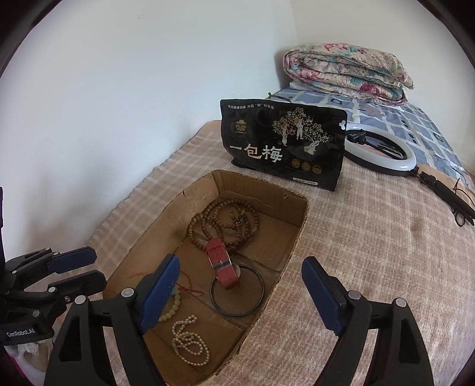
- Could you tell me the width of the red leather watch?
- ~20 millimeters
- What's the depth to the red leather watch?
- ~188 millimeters
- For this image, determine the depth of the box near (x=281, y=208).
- ~255 millimeters
